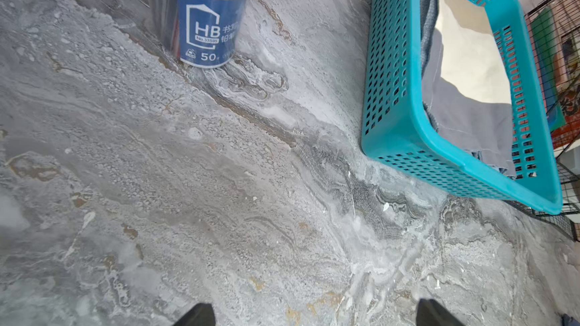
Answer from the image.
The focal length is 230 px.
Image vertical correction to aim the gripper at the pillowcase seen at 469,73 ... up
the blue-lidded pencil tube seen at 205,21 left-right offset from the jaws ... left: 7.8 centimeters
gripper tip distance to the basket seen at 392,80 ... 20.6 centimeters
the pillowcase seen at 469,73 depth from viewpoint ... 30.0 centimeters
approach-axis distance from the gripper tips to the blue-lidded pencil tube seen at 205,21 ... 12.5 centimeters
Vertical direction from the gripper axis to the blue-lidded pencil tube seen at 205,21 in wrist view ... up
